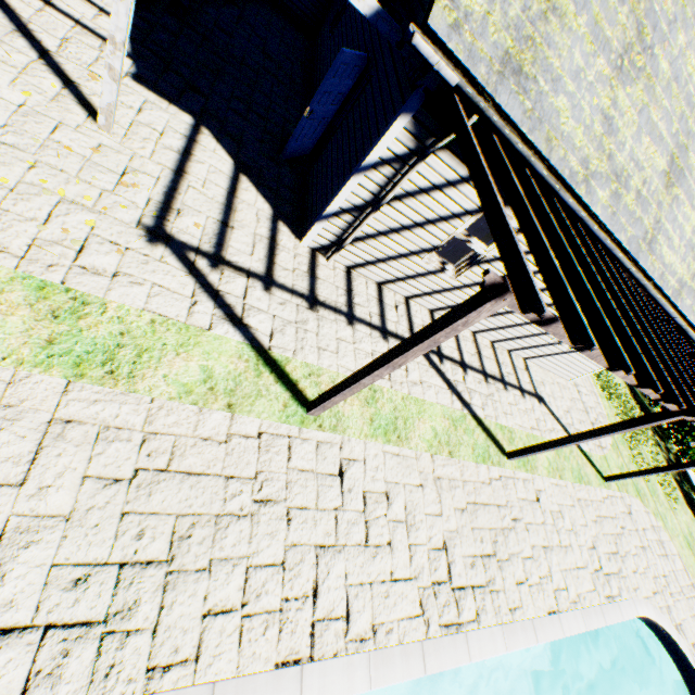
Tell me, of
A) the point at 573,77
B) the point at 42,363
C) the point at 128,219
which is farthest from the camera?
the point at 573,77

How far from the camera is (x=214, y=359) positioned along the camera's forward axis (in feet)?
14.0

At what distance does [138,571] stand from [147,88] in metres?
6.92

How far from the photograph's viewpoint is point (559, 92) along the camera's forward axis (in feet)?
15.4

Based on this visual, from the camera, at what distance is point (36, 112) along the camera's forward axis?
4.31 metres

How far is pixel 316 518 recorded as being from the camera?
13.6 ft

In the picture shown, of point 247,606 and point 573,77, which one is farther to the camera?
point 573,77

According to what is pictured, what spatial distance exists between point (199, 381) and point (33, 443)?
4.92ft

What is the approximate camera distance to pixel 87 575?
277 centimetres

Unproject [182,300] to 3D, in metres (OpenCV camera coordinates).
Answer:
(-2.07, -0.59, 4.36)

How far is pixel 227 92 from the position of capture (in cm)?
707

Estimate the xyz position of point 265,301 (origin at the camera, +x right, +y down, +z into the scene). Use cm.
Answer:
(-122, -69, 518)

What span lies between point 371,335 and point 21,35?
6494 millimetres

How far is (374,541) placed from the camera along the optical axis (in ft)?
14.6

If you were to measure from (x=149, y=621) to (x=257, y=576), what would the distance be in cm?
97

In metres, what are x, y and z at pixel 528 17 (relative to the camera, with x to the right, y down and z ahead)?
(2.18, -3.98, 4.20)

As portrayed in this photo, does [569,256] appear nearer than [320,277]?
Yes

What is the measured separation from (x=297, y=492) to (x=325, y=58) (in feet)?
34.9

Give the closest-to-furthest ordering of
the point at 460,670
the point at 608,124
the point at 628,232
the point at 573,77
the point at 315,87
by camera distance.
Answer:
1. the point at 573,77
2. the point at 608,124
3. the point at 628,232
4. the point at 460,670
5. the point at 315,87

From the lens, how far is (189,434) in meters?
3.70

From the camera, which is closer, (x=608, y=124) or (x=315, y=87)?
(x=608, y=124)

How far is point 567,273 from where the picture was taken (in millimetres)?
4055

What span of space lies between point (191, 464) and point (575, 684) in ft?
42.7
